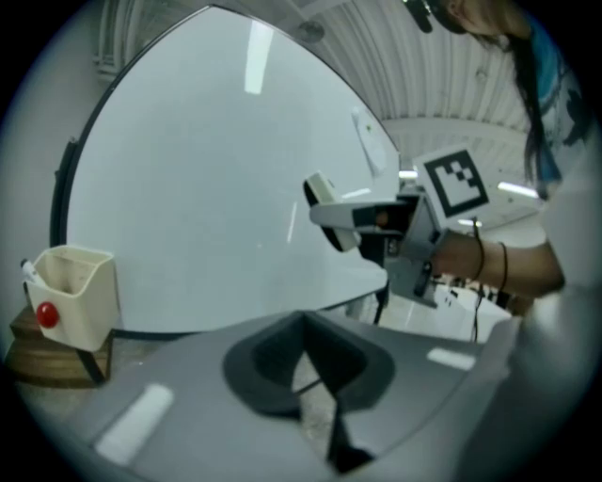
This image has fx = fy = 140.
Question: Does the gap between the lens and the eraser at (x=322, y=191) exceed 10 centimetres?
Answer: yes

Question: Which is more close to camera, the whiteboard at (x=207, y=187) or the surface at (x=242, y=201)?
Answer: whiteboard at (x=207, y=187)

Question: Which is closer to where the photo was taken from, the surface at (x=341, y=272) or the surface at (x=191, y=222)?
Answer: surface at (x=191, y=222)

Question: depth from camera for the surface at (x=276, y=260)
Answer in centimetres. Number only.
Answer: 30.6

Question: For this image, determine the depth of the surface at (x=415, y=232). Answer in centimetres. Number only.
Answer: 10.3

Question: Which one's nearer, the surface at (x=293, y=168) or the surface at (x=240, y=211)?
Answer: surface at (x=240, y=211)

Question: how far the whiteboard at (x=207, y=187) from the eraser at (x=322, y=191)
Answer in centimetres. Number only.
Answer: 19.2

